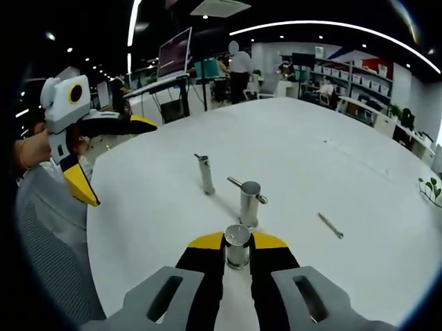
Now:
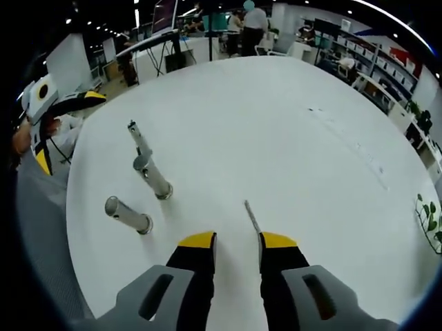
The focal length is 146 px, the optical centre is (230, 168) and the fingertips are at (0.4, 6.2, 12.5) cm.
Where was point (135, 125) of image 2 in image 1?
[205, 158]
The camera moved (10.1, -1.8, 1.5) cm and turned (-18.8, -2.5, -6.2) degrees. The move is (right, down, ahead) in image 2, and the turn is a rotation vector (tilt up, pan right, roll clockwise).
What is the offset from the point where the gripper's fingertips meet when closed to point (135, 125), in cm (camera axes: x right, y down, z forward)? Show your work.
Same point in image 1: (205, 158)
Lens distortion: too large to triangulate
Depth by eye: about 15.7 cm
Right of the camera: about -12.6 cm
Down from the camera: about -5.7 cm
From the fingertips = (right, down, depth) - fingertips = (-12.6, -5.7, 15.7) - (0.4, 6.2, 12.5) = (-13.0, -11.9, 3.2) cm
Between the fingers? no
